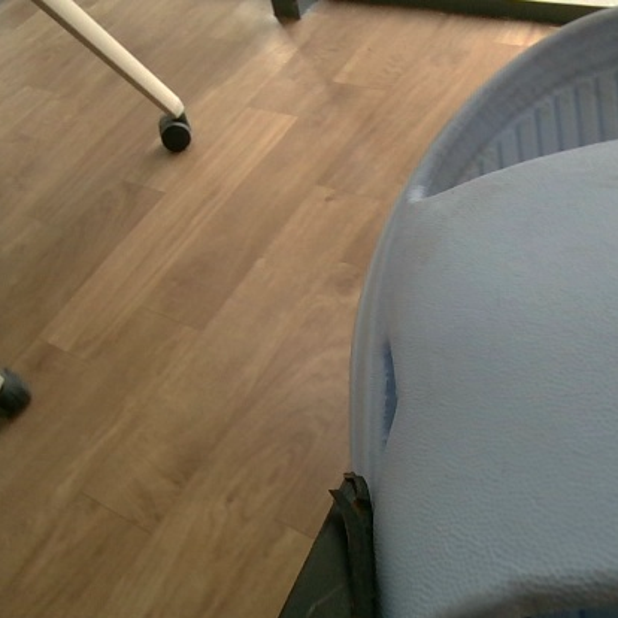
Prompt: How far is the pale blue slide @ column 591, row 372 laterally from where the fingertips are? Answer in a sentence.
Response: For the fingers to line up with the pale blue slide @ column 591, row 372, the hand should shift 0.8in right.

